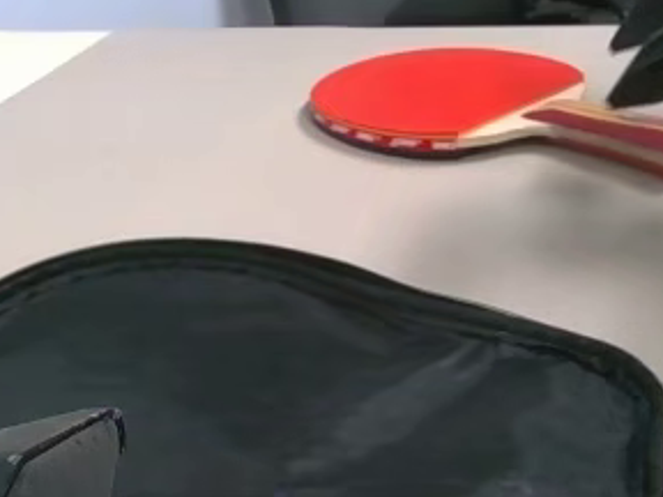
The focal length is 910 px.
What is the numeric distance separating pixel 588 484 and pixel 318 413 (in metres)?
0.091

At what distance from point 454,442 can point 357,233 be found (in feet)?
0.548

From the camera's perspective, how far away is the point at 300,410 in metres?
0.305

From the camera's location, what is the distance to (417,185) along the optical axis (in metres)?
0.472

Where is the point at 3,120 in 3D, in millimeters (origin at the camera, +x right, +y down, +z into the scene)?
(-218, -84, 626)

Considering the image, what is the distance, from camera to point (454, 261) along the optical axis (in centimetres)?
40.0

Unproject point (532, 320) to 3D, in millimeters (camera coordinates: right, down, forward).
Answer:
(79, 29, 354)

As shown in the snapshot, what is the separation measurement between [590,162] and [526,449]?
0.791 ft

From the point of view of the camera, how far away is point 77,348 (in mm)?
345

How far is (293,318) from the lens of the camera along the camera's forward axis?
0.352 metres

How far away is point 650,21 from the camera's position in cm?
40.1

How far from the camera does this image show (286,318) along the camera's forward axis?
1.157 ft

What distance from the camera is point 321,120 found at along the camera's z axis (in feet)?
1.822

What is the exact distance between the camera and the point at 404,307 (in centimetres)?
34.7

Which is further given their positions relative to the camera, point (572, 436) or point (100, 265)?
point (100, 265)

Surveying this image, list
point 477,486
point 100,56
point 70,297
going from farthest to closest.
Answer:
point 100,56 → point 70,297 → point 477,486

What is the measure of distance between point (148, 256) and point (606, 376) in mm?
194

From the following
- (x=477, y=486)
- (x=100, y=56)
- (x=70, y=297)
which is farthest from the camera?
(x=100, y=56)

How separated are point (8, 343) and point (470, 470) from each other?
0.187 m

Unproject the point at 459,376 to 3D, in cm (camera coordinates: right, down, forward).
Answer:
(4.4, 4.4, 31.3)

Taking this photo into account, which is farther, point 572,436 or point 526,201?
point 526,201

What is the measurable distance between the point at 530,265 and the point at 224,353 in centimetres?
13.8

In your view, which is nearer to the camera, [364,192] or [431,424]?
[431,424]
